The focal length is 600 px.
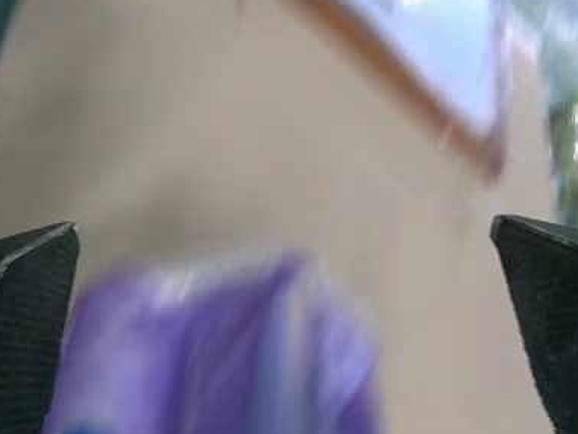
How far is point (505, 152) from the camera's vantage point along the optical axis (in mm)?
391

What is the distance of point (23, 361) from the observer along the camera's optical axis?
77 mm

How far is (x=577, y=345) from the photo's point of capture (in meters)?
0.085

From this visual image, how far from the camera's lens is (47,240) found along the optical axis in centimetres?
8.7

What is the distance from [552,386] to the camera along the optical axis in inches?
3.58

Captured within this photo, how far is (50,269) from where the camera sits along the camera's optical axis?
8.8cm

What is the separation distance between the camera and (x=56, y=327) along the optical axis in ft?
0.293

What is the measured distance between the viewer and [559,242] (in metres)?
0.089

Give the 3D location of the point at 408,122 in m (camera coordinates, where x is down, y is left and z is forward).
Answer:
(-0.051, -0.064, 0.328)

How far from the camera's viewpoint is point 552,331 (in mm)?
91
